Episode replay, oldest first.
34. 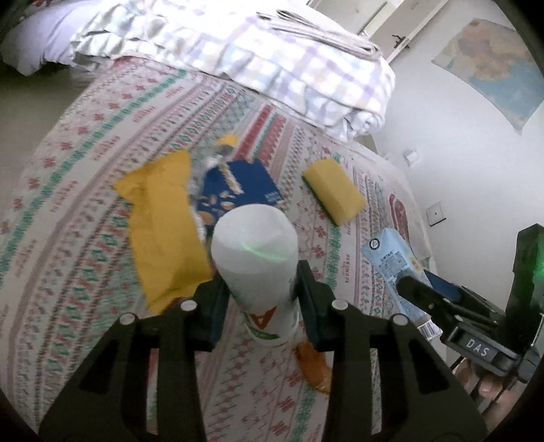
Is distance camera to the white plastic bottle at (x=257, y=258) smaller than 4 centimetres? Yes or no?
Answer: no
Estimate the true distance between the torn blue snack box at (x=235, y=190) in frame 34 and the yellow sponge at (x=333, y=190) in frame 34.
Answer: ~13.0 centimetres
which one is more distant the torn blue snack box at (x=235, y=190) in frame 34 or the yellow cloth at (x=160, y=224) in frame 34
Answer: the torn blue snack box
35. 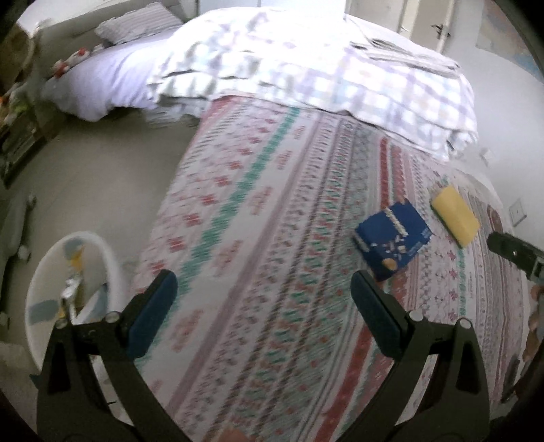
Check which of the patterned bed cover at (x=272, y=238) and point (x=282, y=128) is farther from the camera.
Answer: point (x=282, y=128)
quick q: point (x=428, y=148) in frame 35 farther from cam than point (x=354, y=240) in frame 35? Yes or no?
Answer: yes
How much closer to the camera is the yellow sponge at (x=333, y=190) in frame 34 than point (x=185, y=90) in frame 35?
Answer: 8.7 centimetres
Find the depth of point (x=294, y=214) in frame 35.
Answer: ~20.4 centimetres
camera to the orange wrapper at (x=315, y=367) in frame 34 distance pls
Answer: ~14.8 centimetres
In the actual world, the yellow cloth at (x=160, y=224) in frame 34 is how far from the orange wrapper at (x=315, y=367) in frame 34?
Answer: ~18.0 centimetres
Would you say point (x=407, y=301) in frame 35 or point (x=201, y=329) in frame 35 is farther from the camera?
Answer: point (x=407, y=301) in frame 35
